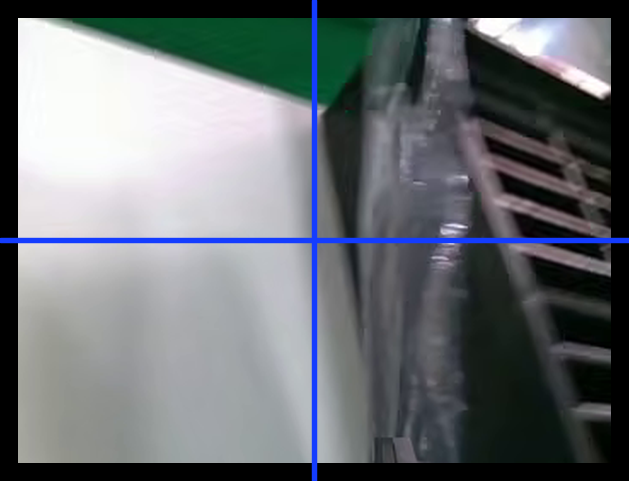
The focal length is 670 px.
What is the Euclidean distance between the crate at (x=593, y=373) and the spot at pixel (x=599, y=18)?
184.9 inches.
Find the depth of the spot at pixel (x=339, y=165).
22.4 inches.
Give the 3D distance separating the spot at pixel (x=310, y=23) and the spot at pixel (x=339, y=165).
14.8 inches.
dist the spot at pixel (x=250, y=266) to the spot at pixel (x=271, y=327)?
1.9 inches.
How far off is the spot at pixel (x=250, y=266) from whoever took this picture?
18.7 inches.
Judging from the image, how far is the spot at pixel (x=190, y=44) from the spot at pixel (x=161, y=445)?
24.0 inches.
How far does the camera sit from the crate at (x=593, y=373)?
16.7 inches.
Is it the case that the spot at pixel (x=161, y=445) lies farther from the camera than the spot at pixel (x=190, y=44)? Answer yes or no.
No.
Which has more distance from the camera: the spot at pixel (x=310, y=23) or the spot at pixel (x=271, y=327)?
The spot at pixel (x=310, y=23).
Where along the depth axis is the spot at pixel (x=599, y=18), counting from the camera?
174.9 inches.
